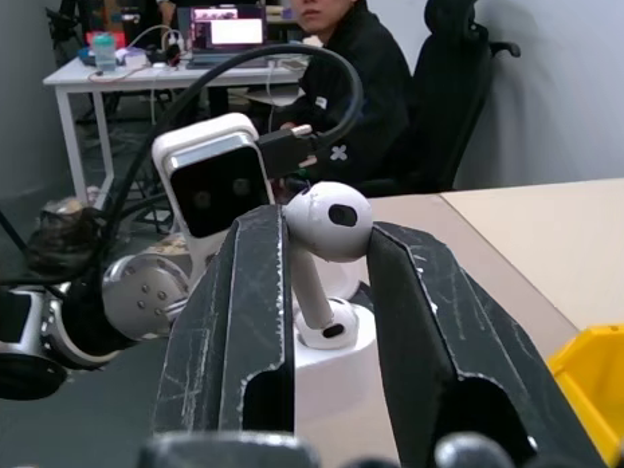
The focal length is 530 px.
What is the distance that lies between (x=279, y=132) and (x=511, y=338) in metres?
0.191

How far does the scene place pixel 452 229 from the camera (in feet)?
2.370

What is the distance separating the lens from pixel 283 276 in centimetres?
7.2

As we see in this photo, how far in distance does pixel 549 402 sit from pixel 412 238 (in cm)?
3.2

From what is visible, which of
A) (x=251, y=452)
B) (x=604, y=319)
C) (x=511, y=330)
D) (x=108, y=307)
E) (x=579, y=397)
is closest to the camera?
(x=251, y=452)

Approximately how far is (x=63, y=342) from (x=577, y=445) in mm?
347

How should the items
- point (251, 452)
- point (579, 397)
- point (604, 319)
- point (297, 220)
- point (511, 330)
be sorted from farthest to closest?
point (604, 319) → point (579, 397) → point (297, 220) → point (511, 330) → point (251, 452)

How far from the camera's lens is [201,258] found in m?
0.238

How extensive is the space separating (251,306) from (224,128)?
0.170 metres

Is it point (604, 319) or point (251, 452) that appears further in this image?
point (604, 319)

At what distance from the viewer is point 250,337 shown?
0.062 meters

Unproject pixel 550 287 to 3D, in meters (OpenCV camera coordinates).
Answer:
(0.259, 0.058, 0.591)

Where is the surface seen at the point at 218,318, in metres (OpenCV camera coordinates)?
(-0.011, 0.010, 0.065)

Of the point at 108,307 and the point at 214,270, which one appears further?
the point at 108,307

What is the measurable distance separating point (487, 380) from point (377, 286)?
35 mm

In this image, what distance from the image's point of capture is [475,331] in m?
0.067

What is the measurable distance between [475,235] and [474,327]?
67.0cm

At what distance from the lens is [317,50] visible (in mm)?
294

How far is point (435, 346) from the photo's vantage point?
6.5 centimetres

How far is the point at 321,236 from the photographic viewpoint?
10.0 cm

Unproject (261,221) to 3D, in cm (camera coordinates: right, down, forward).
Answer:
(-0.8, -0.2, 8.8)

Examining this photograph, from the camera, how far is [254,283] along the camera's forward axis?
0.230 ft

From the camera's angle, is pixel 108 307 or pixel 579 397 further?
pixel 579 397
